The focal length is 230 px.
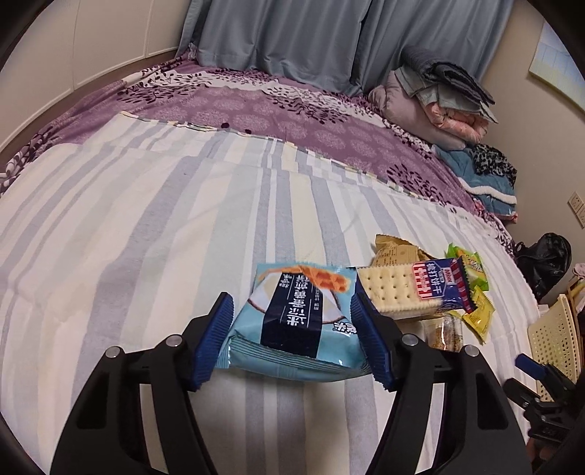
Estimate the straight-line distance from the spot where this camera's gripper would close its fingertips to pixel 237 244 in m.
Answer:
0.086

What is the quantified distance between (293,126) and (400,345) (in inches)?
24.07

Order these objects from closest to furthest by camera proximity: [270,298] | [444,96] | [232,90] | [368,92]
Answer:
1. [270,298]
2. [232,90]
3. [444,96]
4. [368,92]

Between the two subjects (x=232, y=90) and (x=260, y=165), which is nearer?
(x=260, y=165)

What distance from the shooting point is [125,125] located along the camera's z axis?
364mm

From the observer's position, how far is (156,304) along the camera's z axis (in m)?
0.136

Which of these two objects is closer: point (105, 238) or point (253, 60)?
point (105, 238)

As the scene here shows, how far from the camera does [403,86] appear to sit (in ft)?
2.907

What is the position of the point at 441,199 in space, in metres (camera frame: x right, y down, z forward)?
(0.499, -0.133, 0.615)

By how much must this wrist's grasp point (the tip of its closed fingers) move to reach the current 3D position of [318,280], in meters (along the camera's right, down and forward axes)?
(0.018, -0.010, 0.007)

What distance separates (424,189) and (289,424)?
0.713 m

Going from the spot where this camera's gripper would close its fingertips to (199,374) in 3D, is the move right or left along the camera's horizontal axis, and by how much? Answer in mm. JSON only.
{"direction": "left", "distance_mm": 32}

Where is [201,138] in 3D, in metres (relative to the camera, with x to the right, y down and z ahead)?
(-0.181, -0.205, 0.400)

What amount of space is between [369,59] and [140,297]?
137.7 centimetres

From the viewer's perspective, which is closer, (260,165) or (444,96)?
(260,165)

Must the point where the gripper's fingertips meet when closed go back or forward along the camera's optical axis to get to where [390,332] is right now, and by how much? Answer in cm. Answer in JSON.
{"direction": "back", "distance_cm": 5.3}

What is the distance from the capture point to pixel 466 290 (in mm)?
137

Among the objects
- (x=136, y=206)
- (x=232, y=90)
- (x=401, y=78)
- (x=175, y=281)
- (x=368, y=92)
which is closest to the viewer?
(x=175, y=281)

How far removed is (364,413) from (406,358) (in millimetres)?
102

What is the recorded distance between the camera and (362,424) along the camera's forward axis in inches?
4.47

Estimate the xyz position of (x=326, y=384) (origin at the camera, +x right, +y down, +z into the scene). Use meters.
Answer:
(0.025, 0.101, 0.131)

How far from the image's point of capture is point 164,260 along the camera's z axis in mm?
161

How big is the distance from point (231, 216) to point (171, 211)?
0.206 feet

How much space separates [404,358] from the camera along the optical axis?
0.064 m

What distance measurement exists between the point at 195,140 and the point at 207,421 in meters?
0.447

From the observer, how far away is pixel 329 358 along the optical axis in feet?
0.309

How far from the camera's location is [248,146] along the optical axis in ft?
1.405
